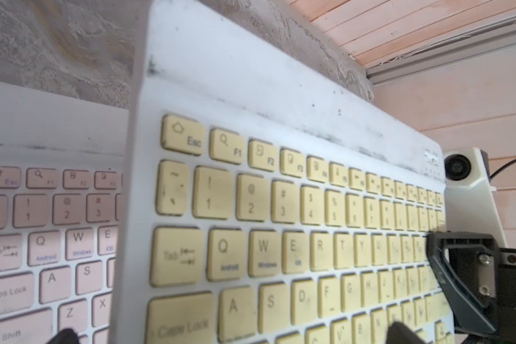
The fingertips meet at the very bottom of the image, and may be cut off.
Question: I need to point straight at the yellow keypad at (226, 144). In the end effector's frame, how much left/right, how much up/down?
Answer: 2mm to the left, then 46mm up

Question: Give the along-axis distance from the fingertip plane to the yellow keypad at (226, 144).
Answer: 29mm

